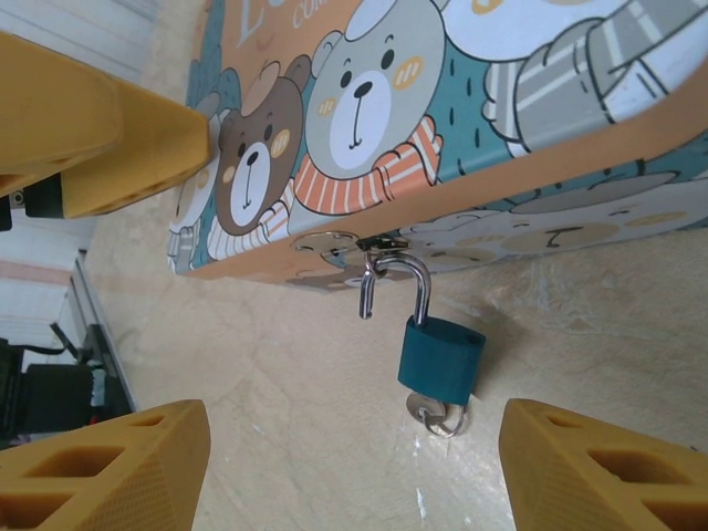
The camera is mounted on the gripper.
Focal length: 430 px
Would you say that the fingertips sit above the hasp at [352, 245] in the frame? no
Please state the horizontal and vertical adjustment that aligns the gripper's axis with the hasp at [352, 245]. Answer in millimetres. left: 2 / up: 28
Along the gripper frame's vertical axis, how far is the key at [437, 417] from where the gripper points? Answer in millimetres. down: 42
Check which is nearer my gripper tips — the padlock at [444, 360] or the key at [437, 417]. padlock
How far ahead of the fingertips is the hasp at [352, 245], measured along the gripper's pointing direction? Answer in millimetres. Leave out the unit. 35
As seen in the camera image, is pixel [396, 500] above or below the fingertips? below
